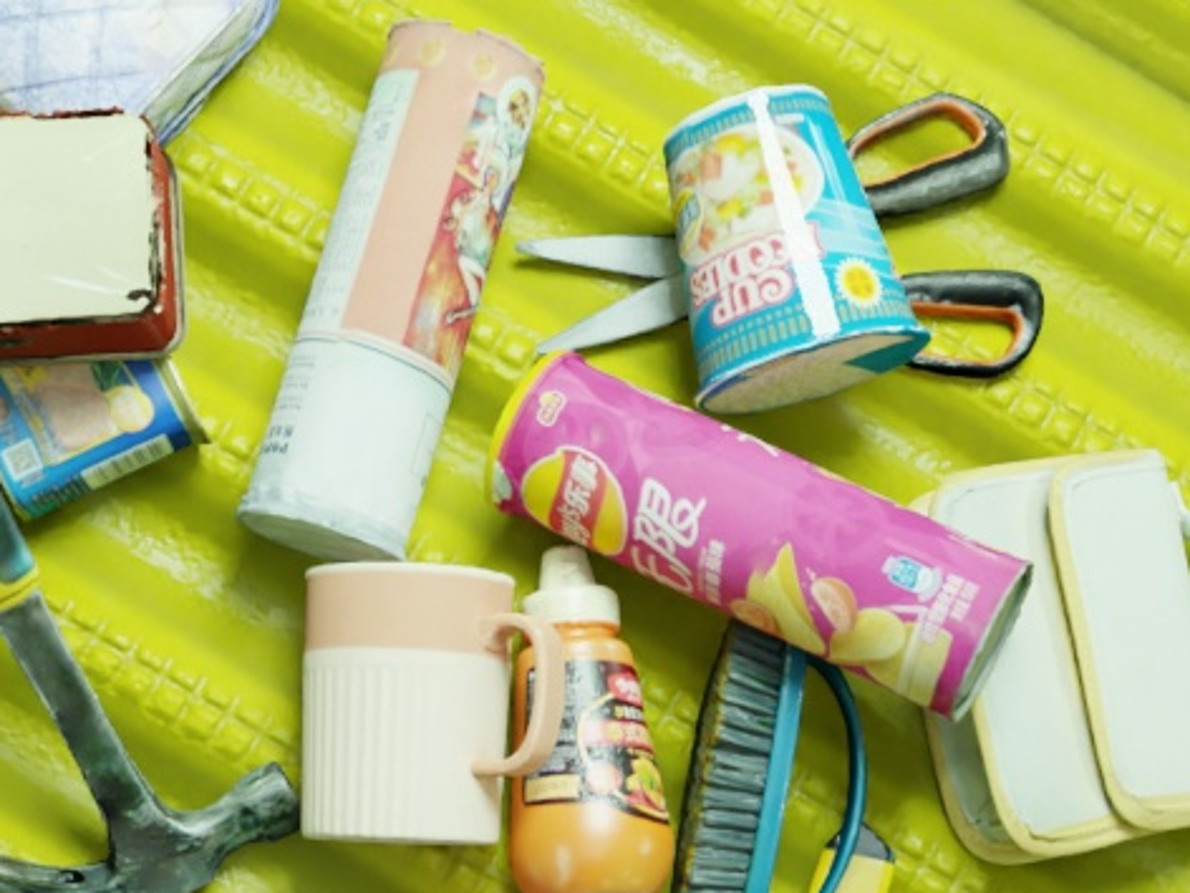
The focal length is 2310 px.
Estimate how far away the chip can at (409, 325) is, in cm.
94.0
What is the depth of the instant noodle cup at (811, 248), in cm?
93.2
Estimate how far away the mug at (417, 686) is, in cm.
90.8
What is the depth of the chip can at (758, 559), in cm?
91.2
